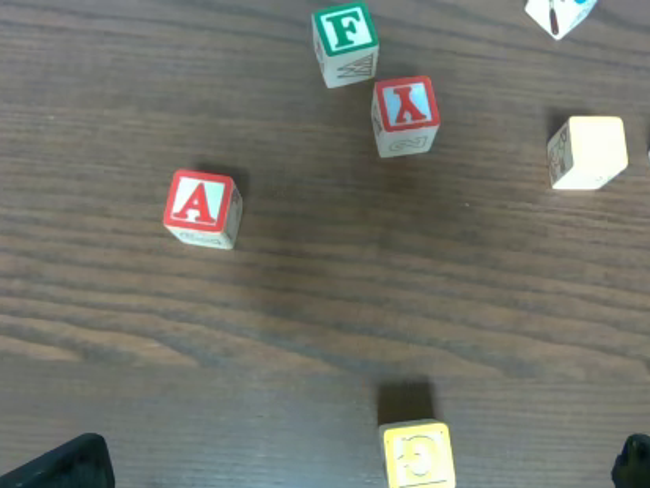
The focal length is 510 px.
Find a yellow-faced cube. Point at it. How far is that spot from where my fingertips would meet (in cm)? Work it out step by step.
Where the fingertips would meet: at (355, 465), depth ≈ 9.5 cm
Yellow-faced cube: at (416, 439), depth ≈ 23.4 cm
Forward = object depth - fingertip depth = 23.4 - 9.5 = 13.9 cm
Right of the fingertips ≈ 2.7 cm
Down from the fingertips ≈ 3.8 cm
Distance = √(forward² + right² + down²) = √(13.9² + 2.7² + 3.8²) = 14.7 cm
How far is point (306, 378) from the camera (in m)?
0.268
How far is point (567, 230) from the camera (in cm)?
29.1
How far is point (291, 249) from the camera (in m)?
0.281
